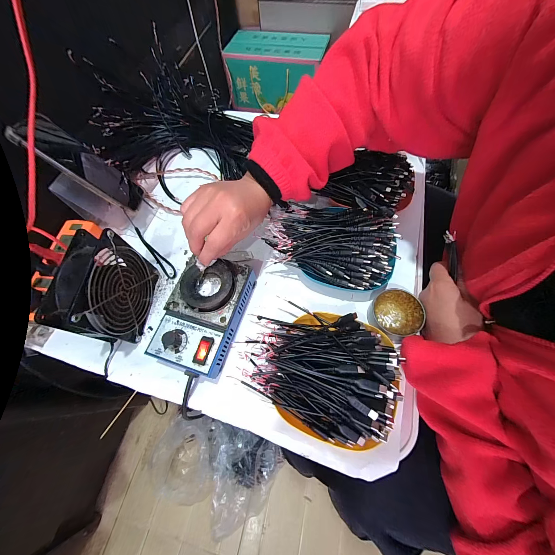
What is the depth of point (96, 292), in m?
0.287
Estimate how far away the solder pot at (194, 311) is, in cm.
32.4
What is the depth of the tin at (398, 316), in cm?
32.2
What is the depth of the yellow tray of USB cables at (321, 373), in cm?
28.1
